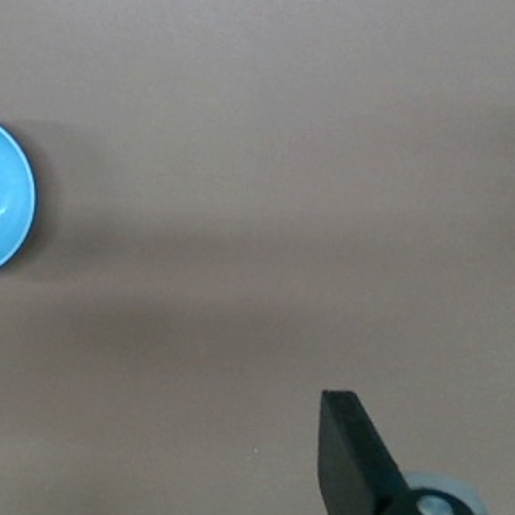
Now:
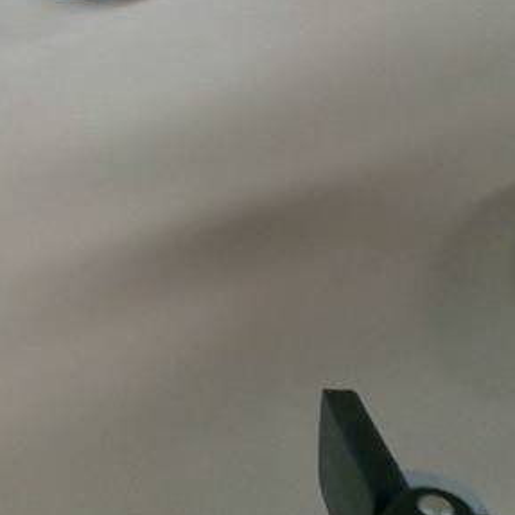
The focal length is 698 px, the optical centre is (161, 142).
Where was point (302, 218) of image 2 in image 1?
[505, 146]
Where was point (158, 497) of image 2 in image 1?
[308, 309]
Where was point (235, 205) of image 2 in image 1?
[465, 118]
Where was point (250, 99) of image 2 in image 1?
[509, 49]
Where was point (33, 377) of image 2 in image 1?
[263, 181]
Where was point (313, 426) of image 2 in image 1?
[442, 300]
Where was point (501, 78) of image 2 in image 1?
out of view
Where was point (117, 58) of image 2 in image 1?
out of view
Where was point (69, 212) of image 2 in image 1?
[348, 72]
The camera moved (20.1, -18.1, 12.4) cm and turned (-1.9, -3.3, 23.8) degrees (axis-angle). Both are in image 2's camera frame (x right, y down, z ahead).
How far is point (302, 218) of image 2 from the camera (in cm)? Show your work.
In image 1: (505, 146)
Lens distortion: small
Corrected for the turn = (505, 146) rotated by (1.9, 3.3, -23.8) degrees = (523, -29)
Disparity in y = -29 - 218 = -247 px
Pixels from centre = -29 - 142 = -171 px
Depth = (focal length · move down - pixels from centre · move ahead) / disparity = (698 · (-18.1) - (-171) · 12.4) / (-247) = (-12633.8 - (-2120.4)) / (-247) = -10513.4 / (-247) = 42.6 cm
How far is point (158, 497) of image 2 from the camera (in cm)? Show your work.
In image 1: (308, 309)
Lens distortion: small
Corrected for the turn = (308, 309) rotated by (1.9, 3.3, -23.8) degrees = (400, 206)
Disparity in y = 206 - 497 = -291 px
Pixels from centre = 206 - 142 = 64 px
Depth = (focal length · move down - pixels from centre · move ahead) / disparity = (698 · (-18.1) - 64 · 12.4) / (-291) = (-12633.8 - 793.6) / (-291) = -13427.4 / (-291) = 46.1 cm
